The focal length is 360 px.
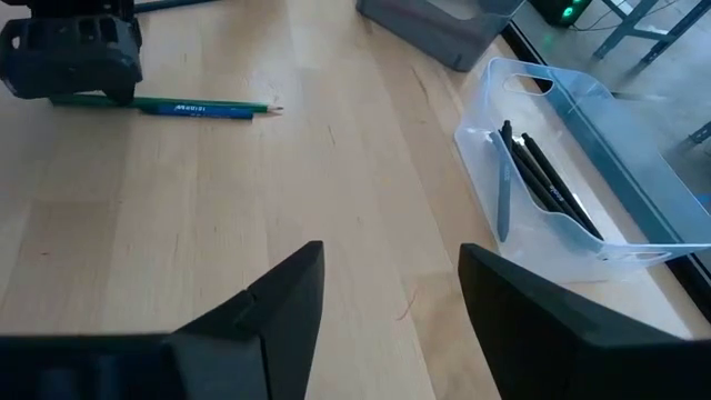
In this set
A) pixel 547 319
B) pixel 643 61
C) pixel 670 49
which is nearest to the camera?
pixel 547 319

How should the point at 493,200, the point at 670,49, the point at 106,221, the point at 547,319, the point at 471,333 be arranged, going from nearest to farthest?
the point at 547,319
the point at 106,221
the point at 471,333
the point at 493,200
the point at 670,49

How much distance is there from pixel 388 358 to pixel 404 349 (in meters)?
0.013

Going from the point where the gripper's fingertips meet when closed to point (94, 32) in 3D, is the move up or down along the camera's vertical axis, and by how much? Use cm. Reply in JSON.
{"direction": "up", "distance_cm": 10.1}

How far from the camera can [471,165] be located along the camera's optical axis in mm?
349

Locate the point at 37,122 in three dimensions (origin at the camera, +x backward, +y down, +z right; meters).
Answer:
(-0.260, -0.056, -0.230)

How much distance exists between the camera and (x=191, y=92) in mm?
317

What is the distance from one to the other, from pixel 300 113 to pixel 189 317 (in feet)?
0.660

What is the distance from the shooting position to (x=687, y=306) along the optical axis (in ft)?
1.075

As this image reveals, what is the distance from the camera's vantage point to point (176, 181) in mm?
262

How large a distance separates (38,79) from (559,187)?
0.407 m

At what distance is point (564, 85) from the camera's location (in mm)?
389

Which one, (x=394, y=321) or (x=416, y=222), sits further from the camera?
(x=416, y=222)

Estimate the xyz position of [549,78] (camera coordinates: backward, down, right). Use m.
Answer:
(-0.372, -0.126, 0.203)

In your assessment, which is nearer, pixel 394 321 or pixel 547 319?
pixel 547 319

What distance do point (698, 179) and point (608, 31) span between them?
1.616 m

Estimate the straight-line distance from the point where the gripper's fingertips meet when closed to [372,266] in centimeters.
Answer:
15.9

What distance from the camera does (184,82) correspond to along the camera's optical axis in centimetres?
32.2

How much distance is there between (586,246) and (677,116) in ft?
10.837

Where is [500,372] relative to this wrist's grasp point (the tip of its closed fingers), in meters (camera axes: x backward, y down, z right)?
(0.025, 0.022, 0.024)

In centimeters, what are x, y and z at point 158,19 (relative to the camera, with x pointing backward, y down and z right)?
(-36.3, -18.3, -19.8)

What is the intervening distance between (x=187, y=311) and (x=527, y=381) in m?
0.197

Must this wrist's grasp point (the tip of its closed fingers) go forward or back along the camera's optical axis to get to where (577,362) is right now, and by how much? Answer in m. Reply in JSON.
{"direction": "back", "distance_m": 0.050}

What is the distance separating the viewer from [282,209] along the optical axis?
0.273 metres

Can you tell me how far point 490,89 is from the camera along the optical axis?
0.357 metres

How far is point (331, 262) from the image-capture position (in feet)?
0.845

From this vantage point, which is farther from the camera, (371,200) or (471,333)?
(371,200)
